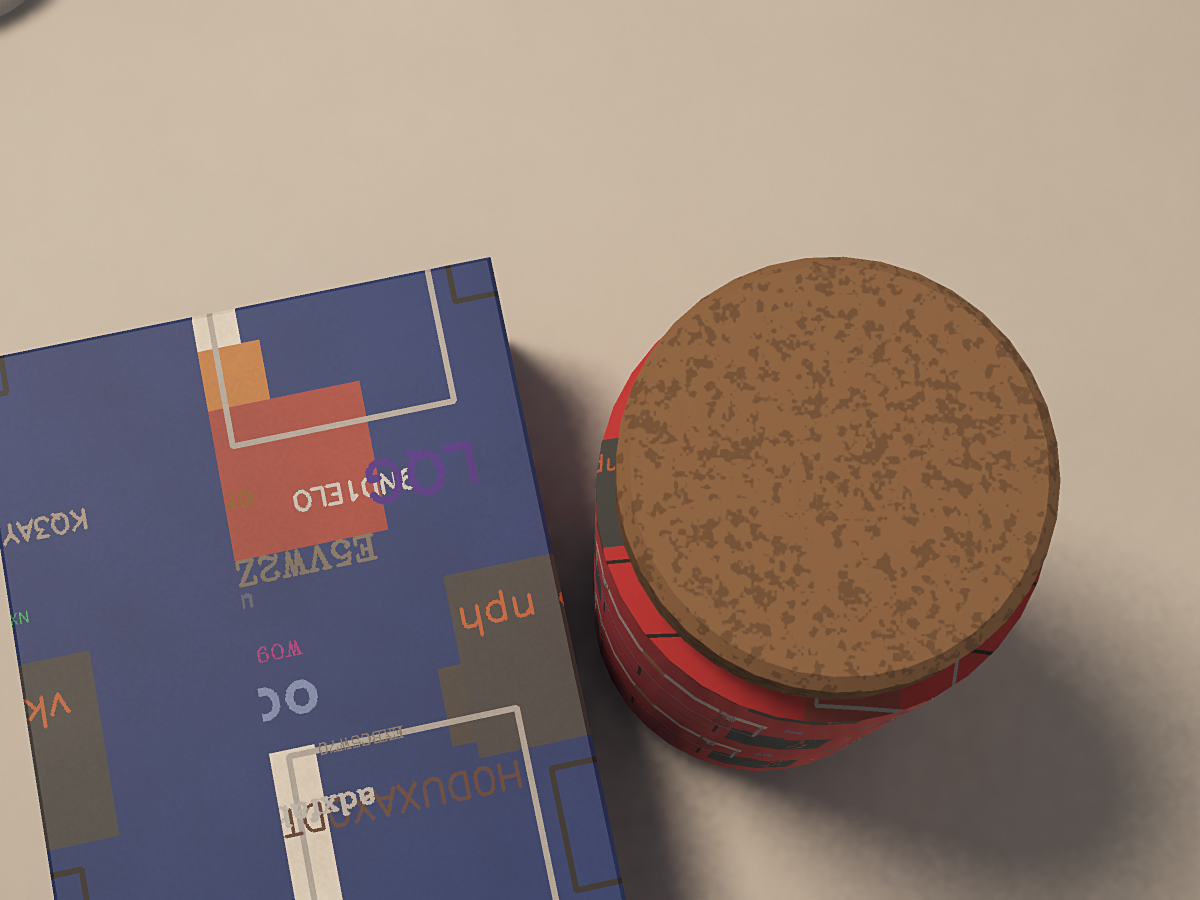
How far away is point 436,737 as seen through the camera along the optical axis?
377 millimetres

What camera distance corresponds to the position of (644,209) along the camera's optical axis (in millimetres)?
461

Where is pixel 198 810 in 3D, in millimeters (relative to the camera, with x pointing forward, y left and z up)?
(374, 73, -66)

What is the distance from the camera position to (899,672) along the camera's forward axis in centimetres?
28.8

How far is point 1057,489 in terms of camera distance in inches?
11.63

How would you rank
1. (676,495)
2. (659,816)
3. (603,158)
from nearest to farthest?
1. (676,495)
2. (659,816)
3. (603,158)

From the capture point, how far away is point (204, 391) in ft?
1.280

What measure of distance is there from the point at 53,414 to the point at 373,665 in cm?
7.8

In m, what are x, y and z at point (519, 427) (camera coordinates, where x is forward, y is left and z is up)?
(0.389, 0.015, 0.004)

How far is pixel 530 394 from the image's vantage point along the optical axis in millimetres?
452

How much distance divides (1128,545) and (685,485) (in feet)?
0.605

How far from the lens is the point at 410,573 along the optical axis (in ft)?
1.257

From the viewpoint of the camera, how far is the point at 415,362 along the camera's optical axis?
39.2 centimetres

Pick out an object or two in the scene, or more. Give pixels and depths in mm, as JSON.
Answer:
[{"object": "jar", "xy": [816, 510], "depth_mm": 293}]

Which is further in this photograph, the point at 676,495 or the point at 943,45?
the point at 943,45

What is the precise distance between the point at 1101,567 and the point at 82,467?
0.215 metres

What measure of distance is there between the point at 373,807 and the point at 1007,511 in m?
0.140

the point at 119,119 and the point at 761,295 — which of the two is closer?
the point at 761,295
